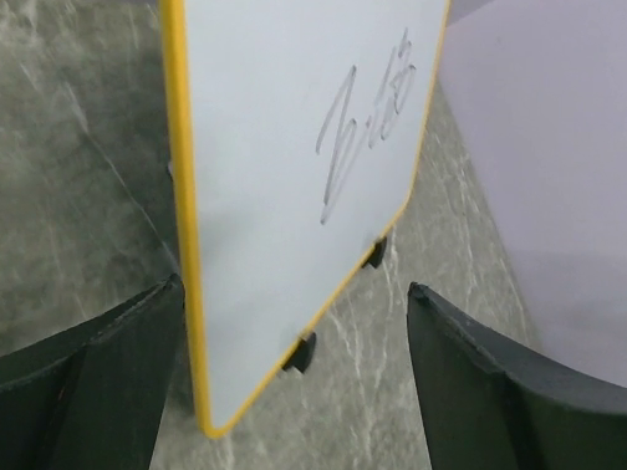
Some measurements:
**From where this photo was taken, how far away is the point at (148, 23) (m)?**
Depth: 0.351 m.

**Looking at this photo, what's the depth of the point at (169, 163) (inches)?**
The point at (169, 163) sits about 13.0 in away.

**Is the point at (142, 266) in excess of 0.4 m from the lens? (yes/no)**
No

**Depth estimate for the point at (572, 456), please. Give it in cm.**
I'd say 6.3 cm.

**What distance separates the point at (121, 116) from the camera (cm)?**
31.2 cm.

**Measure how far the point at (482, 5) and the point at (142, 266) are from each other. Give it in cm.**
73.8 cm

